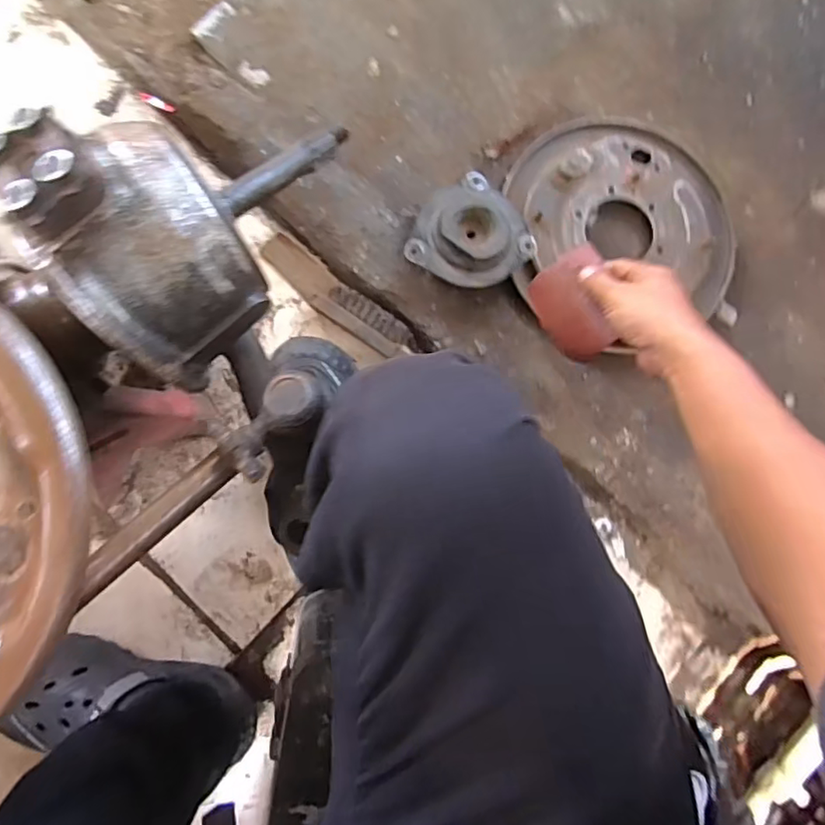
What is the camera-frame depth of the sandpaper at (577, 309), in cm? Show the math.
Opposite edges: (558, 257), (605, 352)
Actual span across the line of sight ≈ 10.2 cm
Span in the image = √((605 - 558)² + (352 - 257)²) = 106 px
Focal length ≈ 590 px
Distance = focal length × actual span / span in the image = 590 × 10.2 / 106 = 56.8 cm
